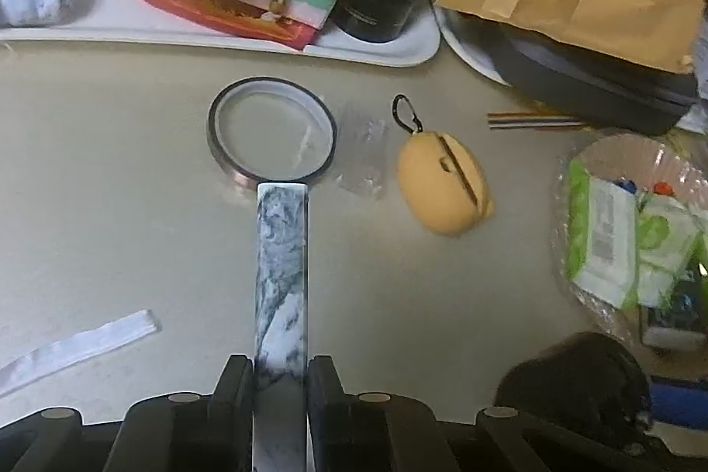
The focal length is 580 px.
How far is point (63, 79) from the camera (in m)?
0.361
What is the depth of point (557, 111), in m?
0.457
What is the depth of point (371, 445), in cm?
9.7
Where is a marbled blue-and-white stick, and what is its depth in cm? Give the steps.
Location: (280, 432)
Edge pixels: (254, 355), (306, 356)
Apparent span = sqrt((306 - 254)**2 + (356 - 355)**2) = 52 px
Physical span ~ 1.5 cm
Distance = focal length * physical span / apparent span = 580 * 1.5 / 52 = 16.7 cm
